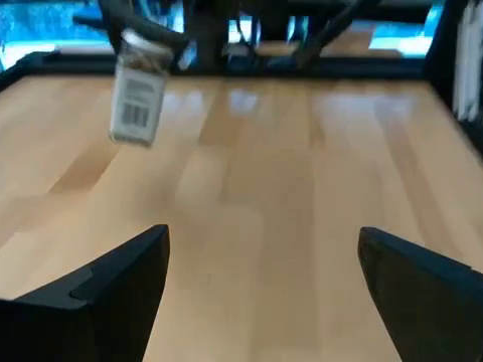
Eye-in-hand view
### Is the lid less than 15 inches from where the fingers end? (yes/no)
Yes

